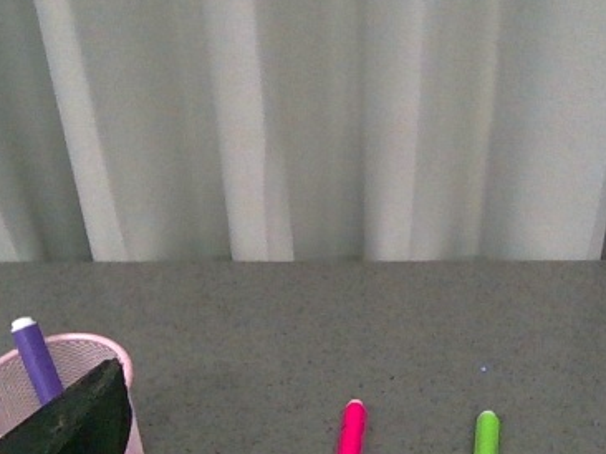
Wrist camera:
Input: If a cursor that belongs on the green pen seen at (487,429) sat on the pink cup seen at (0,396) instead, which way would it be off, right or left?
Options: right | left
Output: left
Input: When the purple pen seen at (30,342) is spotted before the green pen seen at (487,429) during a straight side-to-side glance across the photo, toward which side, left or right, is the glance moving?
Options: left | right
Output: right
